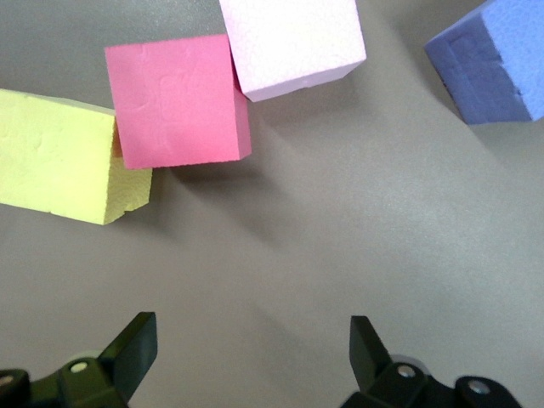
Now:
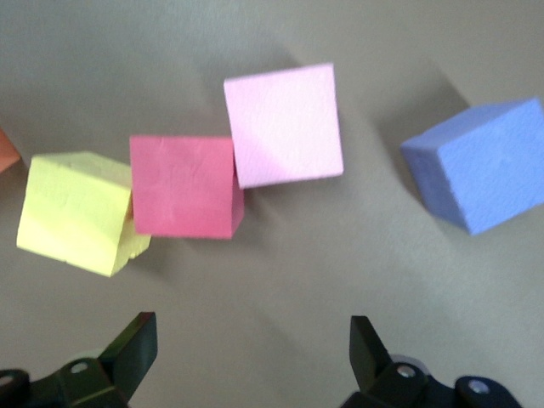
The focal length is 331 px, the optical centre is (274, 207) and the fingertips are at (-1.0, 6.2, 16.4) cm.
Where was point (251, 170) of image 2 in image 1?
[254, 68]
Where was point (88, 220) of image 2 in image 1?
[70, 160]
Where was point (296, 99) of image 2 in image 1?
out of view
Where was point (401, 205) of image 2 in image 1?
[432, 117]
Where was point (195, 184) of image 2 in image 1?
[189, 97]
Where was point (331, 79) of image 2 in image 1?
out of view
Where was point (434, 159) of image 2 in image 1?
[477, 28]
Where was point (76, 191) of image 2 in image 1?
[51, 126]
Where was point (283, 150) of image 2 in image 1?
[290, 39]
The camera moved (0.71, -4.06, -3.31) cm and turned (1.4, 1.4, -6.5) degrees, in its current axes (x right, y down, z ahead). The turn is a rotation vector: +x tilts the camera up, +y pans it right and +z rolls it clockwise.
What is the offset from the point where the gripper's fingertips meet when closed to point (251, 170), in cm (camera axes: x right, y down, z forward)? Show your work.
Match in image 1: (254, 68)
Lens distortion: small
Corrected for the turn = (254, 68) rotated by (-1.4, -1.4, 6.5) degrees = (261, 75)
Shift in y = 75 − 170 = -95 px
Pixels from centre = 75 − 207 = -132 px
Depth = (focal length × move down − pixels from centre × move ahead) / shift = (331 × (-4.06) − (-132) × (-3.31)) / (-95) = (-1343.86 − 436.92) / (-95) = -1780.78 / (-95) = 18.7 cm
Right of the camera = (x − centre x) × depth / focal length = (251 − 274) × 18.7 / 331 = -1.3 cm
Down from the camera = (y − centre y) × depth / focal length = (170 − 207) × 18.7 / 331 = -2.1 cm
Offset = (right, down, depth) − fingertips = (-1.3, -2.1, 18.7) − (-1.0, 6.2, 16.4) = (-0.3, -8.3, 2.3) cm
Between the fingers? no
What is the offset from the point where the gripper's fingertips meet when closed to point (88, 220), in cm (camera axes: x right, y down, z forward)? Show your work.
Match in image 1: (70, 160)
Lens distortion: small
Corrected for the turn = (70, 160) rotated by (-1.4, -1.4, 6.5) degrees = (66, 144)
Shift in y = 144 − 220 = -76 px
Pixels from centre = 144 − 207 = -63 px
Depth = (focal length × move down − pixels from centre × move ahead) / shift = (331 × (-4.06) − (-63) × (-3.31)) / (-76) = (-1343.86 − 208.53) / (-76) = -1552.39 / (-76) = 20.4 cm
Right of the camera = (x − centre x) × depth / focal length = (88 − 274) × 20.4 / 331 = -11.5 cm
Down from the camera = (y − centre y) × depth / focal length = (220 − 207) × 20.4 / 331 = 0.8 cm
Offset = (right, down, depth) − fingertips = (-11.5, 0.8, 20.4) − (-1.0, 6.2, 16.4) = (-10.5, -5.4, 4.0) cm
Between the fingers? no
